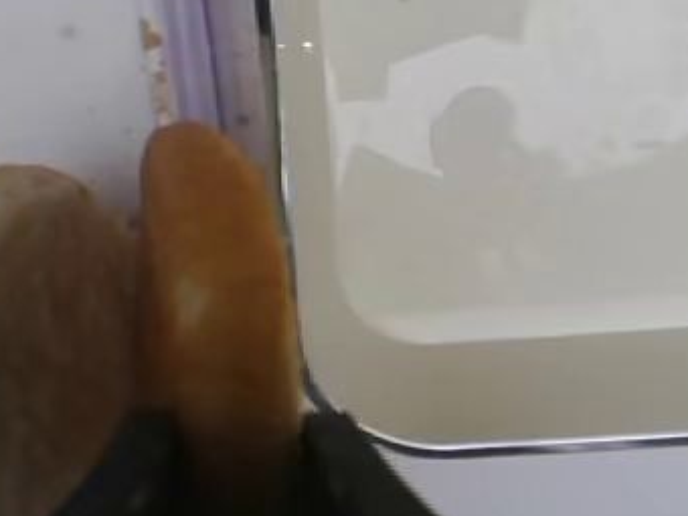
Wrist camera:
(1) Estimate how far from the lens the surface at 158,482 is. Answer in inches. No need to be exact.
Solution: 4 inches or so.
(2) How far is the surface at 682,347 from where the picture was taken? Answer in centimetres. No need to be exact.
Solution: I'd estimate 21 centimetres.
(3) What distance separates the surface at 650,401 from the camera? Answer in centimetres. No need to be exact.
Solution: Close to 20 centimetres.
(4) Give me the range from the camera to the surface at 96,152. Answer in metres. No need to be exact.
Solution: Approximately 0.19 metres.
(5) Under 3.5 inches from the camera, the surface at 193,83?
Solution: no
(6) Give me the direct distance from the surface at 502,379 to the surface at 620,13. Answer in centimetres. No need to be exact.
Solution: They're about 7 centimetres apart.
